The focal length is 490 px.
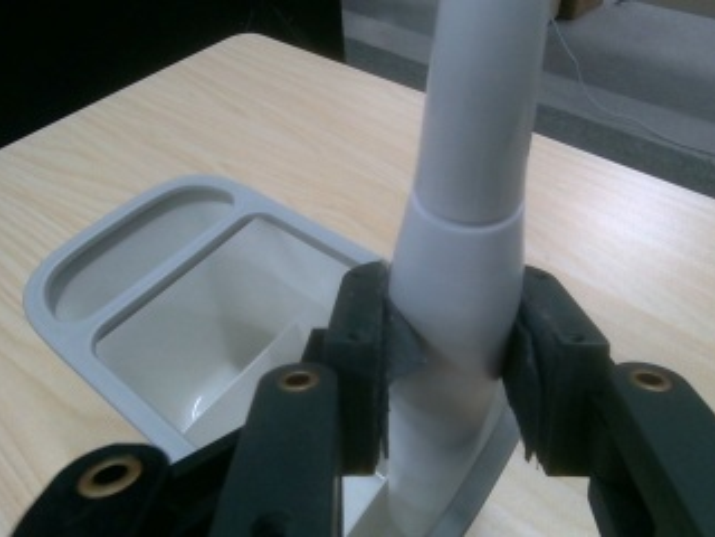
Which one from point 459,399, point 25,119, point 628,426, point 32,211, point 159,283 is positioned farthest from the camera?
point 25,119

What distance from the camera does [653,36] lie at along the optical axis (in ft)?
5.532

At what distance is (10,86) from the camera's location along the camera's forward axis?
833mm

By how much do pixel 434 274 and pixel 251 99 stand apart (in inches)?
15.58

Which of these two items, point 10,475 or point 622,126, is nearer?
point 10,475

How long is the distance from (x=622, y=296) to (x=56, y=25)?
38.61 inches

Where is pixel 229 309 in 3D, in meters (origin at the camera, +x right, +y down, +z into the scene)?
(-0.056, 0.018, 0.221)

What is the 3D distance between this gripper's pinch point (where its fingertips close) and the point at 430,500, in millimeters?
51

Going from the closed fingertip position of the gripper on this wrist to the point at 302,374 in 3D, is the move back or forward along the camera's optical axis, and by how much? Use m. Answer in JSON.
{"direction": "back", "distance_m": 0.040}

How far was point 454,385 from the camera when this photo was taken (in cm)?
9.1

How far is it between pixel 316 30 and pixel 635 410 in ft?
4.651

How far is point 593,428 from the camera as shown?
0.071 m

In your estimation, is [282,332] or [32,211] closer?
[282,332]

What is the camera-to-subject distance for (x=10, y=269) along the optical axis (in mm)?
324

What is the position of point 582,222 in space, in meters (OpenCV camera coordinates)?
(0.146, -0.030, 0.305)

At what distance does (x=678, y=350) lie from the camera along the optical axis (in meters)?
0.241

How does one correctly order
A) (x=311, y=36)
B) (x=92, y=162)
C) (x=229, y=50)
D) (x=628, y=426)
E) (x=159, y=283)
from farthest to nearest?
(x=311, y=36) → (x=229, y=50) → (x=92, y=162) → (x=159, y=283) → (x=628, y=426)

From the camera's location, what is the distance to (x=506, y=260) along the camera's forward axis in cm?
7.9

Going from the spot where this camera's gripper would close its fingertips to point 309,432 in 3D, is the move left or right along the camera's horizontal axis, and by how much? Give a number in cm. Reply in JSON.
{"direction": "left", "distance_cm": 2.4}

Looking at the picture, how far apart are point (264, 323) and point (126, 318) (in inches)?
3.70

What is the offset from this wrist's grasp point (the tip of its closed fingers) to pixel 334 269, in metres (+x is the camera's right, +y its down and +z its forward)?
(-0.026, -0.006, 0.057)

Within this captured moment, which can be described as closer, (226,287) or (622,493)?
(622,493)

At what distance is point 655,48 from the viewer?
1.640 meters

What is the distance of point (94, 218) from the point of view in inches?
13.70

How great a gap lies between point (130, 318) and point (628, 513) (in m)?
0.138

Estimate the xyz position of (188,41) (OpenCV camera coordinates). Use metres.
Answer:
(-0.366, -0.496, 1.090)

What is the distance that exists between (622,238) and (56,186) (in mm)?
397
